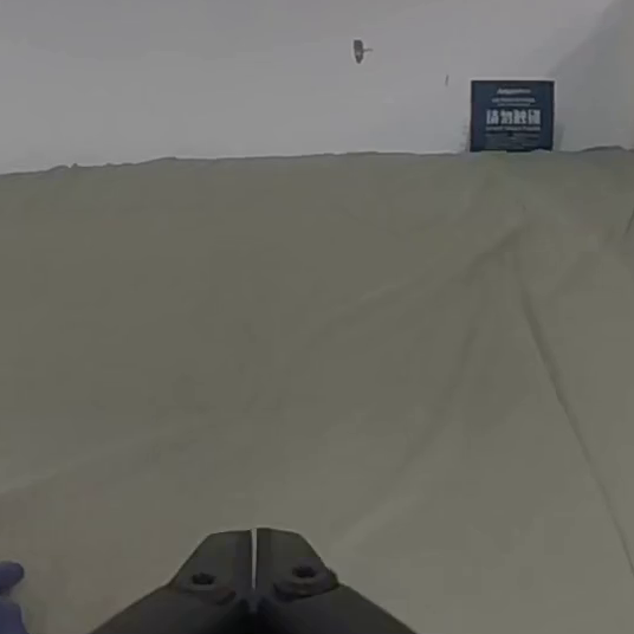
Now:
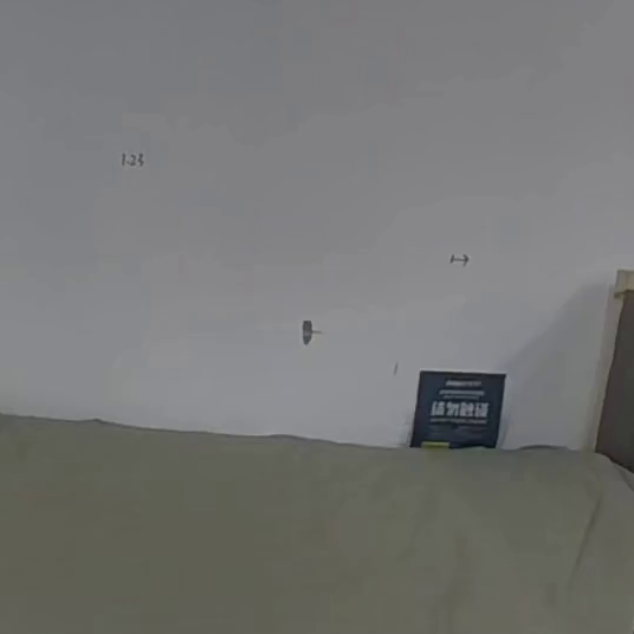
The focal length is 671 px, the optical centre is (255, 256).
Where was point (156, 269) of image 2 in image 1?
[207, 9]
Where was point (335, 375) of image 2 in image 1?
[388, 90]
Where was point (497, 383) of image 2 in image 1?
[546, 90]
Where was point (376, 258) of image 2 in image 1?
out of view
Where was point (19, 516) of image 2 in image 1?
[108, 222]
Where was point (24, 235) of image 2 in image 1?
[77, 0]
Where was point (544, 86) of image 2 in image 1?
out of view
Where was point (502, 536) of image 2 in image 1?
[559, 201]
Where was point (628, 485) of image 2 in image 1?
out of view
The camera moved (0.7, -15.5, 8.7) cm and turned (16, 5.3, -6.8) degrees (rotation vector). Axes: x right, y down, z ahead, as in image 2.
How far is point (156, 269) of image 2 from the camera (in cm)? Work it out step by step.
In image 1: (207, 9)
Lens distortion: too large to triangulate
Depth ≈ 121.2 cm
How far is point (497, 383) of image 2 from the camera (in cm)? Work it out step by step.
In image 1: (546, 90)
Lens distortion: too large to triangulate
Depth ≈ 124.7 cm
